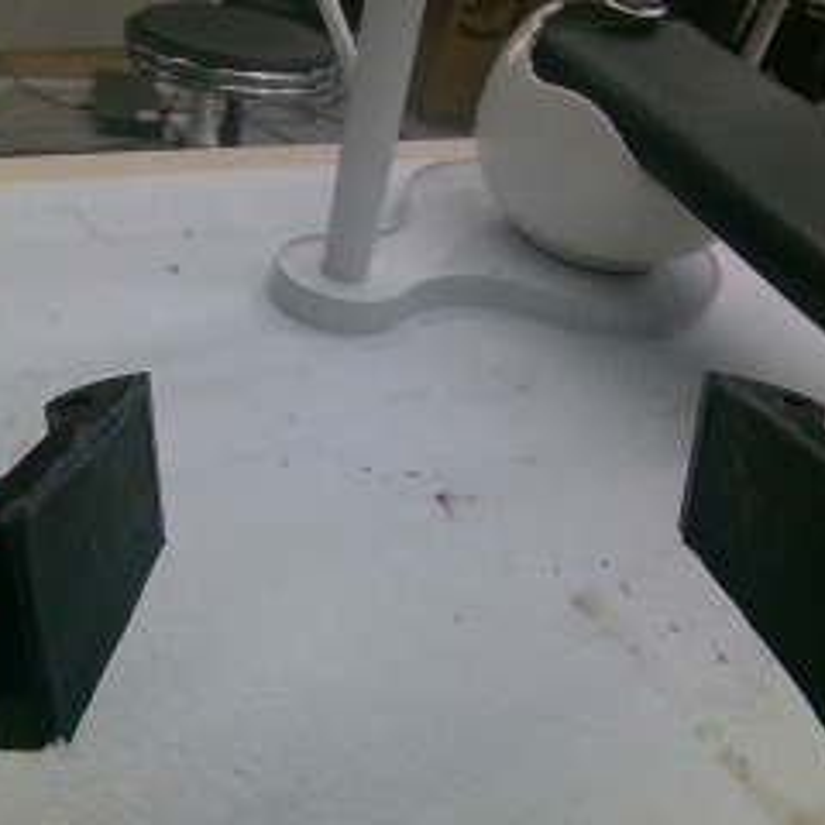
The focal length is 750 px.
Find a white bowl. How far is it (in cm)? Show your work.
Location: (586, 183)
Opposite edges: (500, 60), (637, 270)
Span in pixels = sqrt((637 - 500)**2 + (270 - 60)**2) = 251 px
True span ~ 11.2 cm
Depth = focal length * true span / span in pixels = 750 * 11.2 / 251 = 33.5 cm
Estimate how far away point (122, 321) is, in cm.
27.5
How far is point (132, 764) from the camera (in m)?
0.155
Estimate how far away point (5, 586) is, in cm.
6.8
